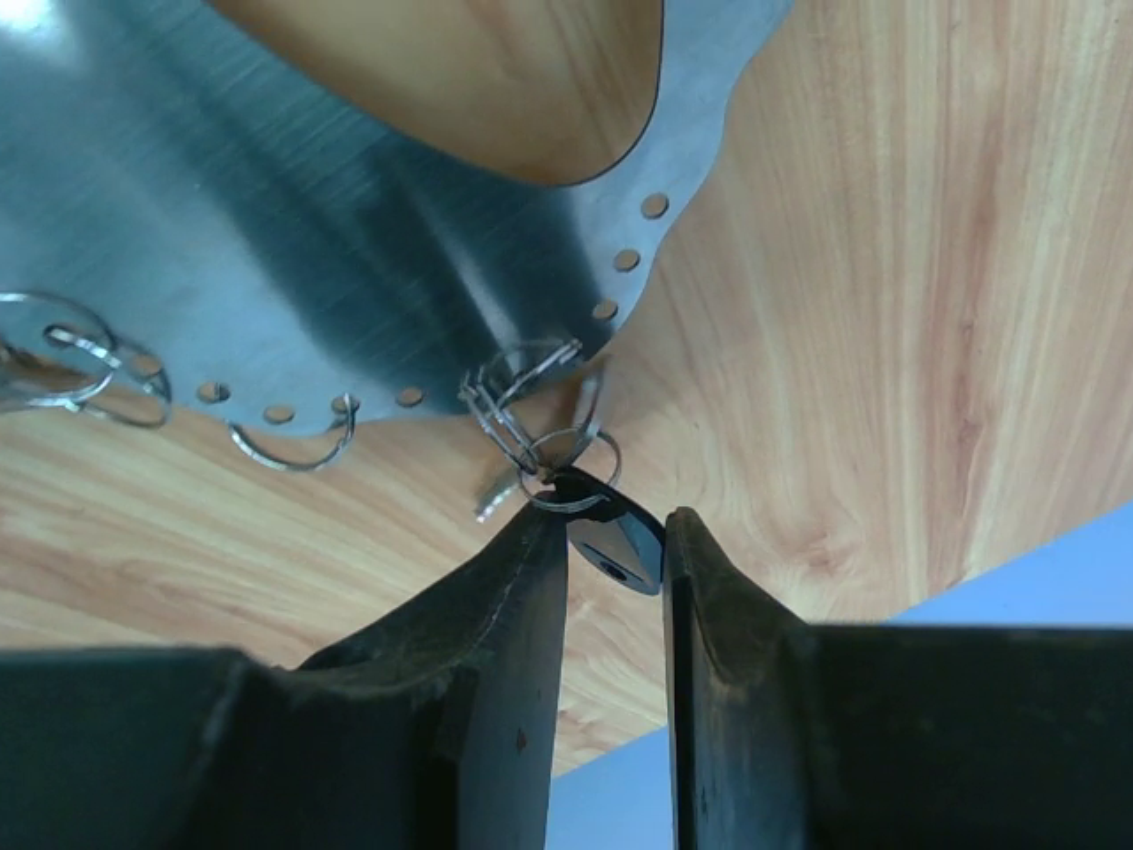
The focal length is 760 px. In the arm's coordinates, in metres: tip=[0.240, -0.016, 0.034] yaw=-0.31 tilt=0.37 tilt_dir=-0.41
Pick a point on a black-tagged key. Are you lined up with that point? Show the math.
Black-tagged key: at (613, 530)
Spot straight below the gripper: (615, 512)
Gap right in the picture ≈ -0.002 m
Gap up in the picture ≈ 0.004 m
Picture right, in the arm's axes = (cos(yaw), sin(yaw)) = (cos(-0.31), sin(-0.31)) = (0.952, -0.305)
Picture up, in the arm's axes = (-sin(yaw), cos(yaw)) = (0.305, 0.952)
Move = gap right × picture right + gap up × picture up = -0.002 × (0.952, -0.305) + 0.004 × (0.305, 0.952) = (-0.001, 0.004) m
New position = tip + move = (0.240, -0.016) + (-0.001, 0.004) = (0.239, -0.012) m
Distance to move = √((-0.001)² + 0.004²) = 0.004 m
Lined up (within 0.02 m)? 0.004 < 0.02, so yes
